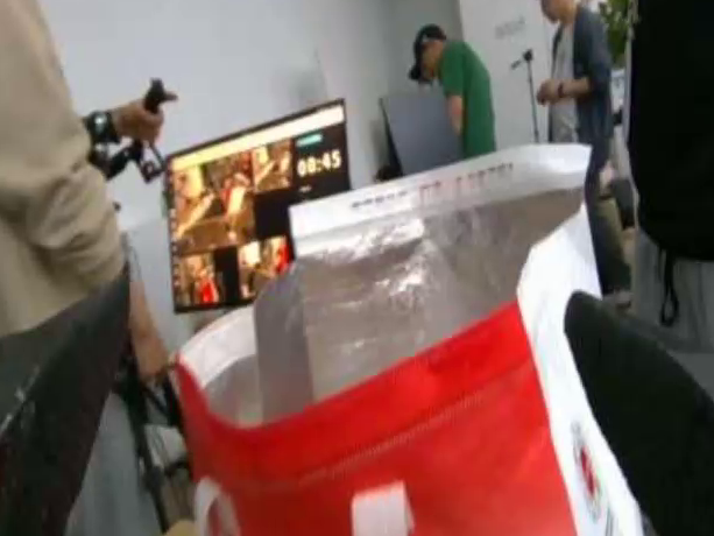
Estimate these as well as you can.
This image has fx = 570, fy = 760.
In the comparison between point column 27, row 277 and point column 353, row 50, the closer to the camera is point column 27, row 277.
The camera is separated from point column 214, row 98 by four hundred centimetres.
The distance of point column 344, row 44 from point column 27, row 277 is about four hundred ninety-seven centimetres.
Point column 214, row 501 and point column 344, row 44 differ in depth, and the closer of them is point column 214, row 501.
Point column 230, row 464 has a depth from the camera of twenty-six centimetres.
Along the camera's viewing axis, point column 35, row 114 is ninety-four centimetres out.
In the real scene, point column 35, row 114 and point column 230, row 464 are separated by eighty-nine centimetres, point to point.
